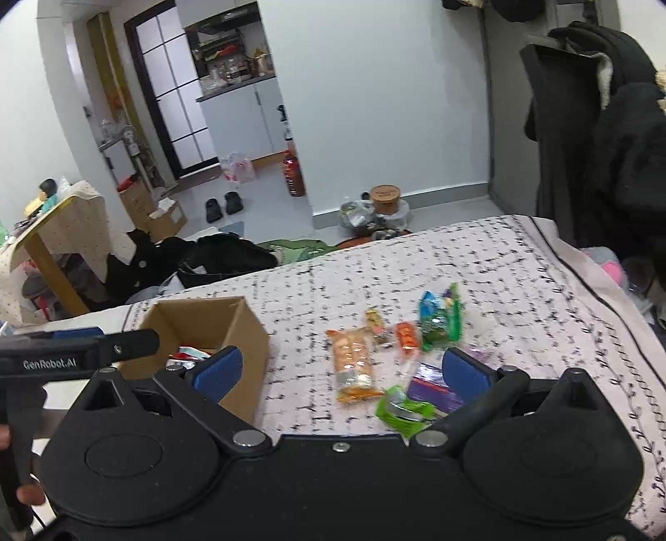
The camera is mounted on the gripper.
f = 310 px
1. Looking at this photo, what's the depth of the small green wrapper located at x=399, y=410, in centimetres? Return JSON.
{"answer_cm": 27.2}
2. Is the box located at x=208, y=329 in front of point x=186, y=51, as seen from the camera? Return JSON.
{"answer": true}
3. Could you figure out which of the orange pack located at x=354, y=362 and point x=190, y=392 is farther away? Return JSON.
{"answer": "orange pack located at x=354, y=362"}
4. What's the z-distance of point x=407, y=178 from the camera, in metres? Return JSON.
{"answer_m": 1.441}
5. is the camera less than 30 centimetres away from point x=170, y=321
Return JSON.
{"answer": false}
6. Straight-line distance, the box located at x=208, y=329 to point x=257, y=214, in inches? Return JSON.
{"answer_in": 59.5}
